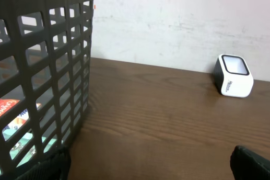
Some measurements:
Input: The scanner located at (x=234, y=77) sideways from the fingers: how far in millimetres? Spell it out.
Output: two hundred thirty-three millimetres to the right
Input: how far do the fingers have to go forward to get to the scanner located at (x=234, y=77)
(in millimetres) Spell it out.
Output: three hundred sixty-nine millimetres
